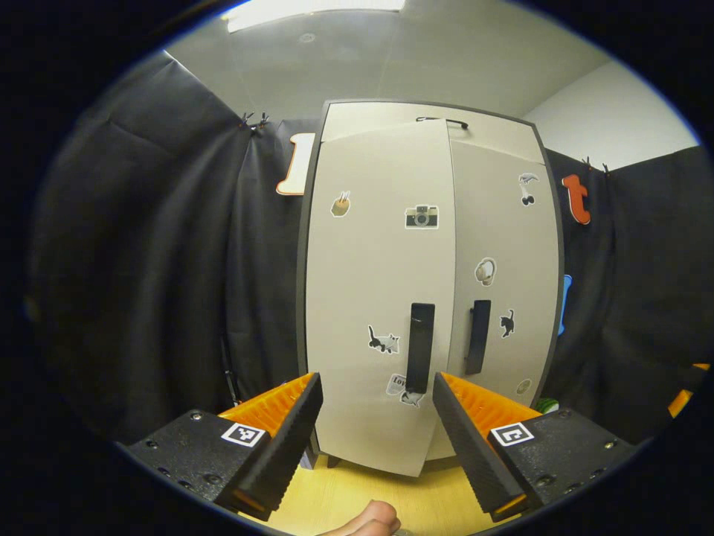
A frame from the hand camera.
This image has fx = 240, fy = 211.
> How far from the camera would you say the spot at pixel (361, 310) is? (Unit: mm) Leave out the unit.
343
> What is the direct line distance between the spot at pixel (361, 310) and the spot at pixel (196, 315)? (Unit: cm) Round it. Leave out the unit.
59
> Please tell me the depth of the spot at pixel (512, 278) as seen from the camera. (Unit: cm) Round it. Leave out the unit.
34
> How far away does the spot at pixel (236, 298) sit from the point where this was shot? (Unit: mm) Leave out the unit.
769
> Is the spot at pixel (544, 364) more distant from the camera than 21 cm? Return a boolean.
true
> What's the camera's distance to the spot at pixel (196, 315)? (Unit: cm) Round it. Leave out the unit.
61
